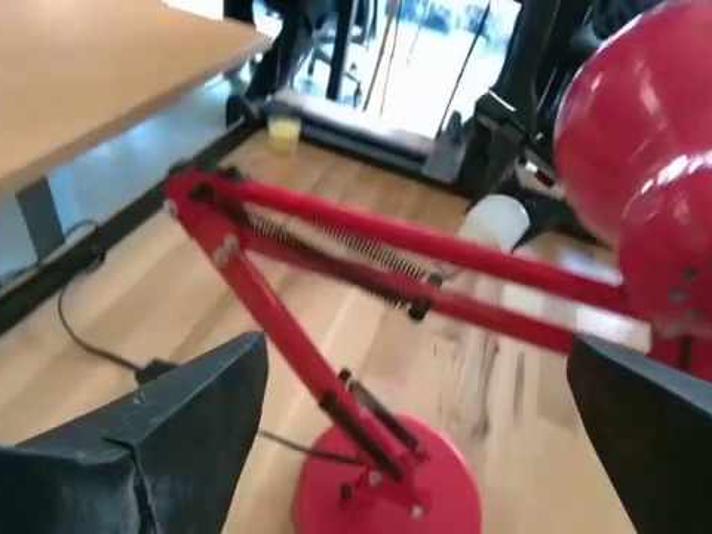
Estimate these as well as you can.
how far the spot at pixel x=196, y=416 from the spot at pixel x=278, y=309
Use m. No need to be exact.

0.21 m

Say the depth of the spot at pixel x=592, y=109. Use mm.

211 mm

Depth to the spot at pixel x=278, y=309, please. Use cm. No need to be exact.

28 cm

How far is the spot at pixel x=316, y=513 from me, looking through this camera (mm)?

345 mm

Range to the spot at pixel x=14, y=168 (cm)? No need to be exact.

51 cm

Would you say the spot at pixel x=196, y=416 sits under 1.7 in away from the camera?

no

